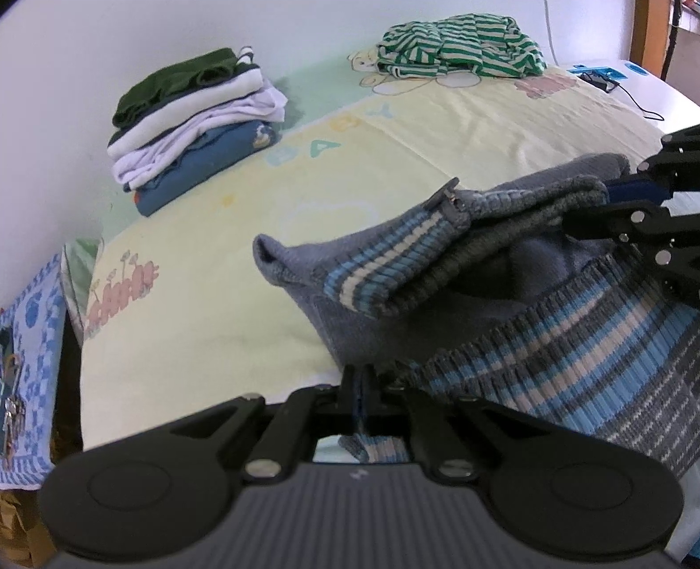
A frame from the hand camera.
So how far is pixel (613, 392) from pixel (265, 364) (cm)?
Close to 21.6 cm.
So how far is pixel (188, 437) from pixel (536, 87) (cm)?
Close to 51.2 cm.
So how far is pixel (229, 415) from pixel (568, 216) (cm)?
Close to 16.6 cm.
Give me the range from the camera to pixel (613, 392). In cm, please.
It's roughly 12.1 cm from the lens.
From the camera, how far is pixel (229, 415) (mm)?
Around 82 mm.
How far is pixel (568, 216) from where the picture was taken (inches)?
Maybe 5.3 in.
